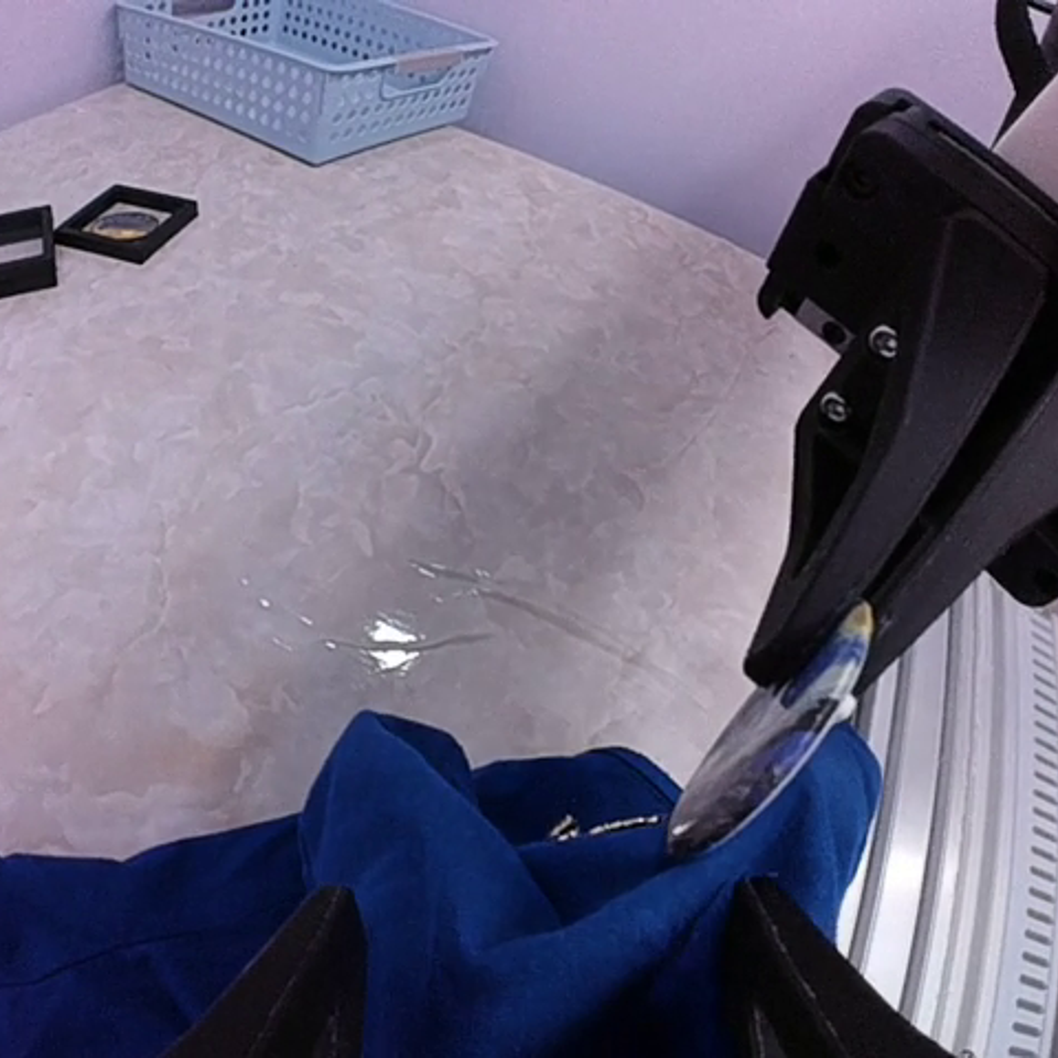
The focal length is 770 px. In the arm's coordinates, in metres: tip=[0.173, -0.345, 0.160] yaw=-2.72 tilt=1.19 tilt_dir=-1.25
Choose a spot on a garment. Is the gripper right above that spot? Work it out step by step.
Garment: pixel (519, 942)
Spot straight below the gripper: (531, 922)
Error right in the image ≈ -0.002 m
Error up in the image ≈ -0.004 m
Image right, in the arm's axes = (cos(yaw), sin(yaw)) = (cos(-2.72), sin(-2.72)) = (-0.912, -0.409)
Image up, in the arm's axes = (-sin(yaw), cos(yaw)) = (0.409, -0.912)
Move = error right * image right + error up * image up = -0.002 * (-0.912, -0.409) + (-0.004) * (0.409, -0.912) = (0.000, 0.004) m
New position = tip + move = (0.173, -0.345) + (0.000, 0.004) = (0.173, -0.341) m
Distance to move = sqrt(0.000^2 + 0.004^2) = 0.004 m
Lined up (within 0.02 m)? 0.004 < 0.02, so yes
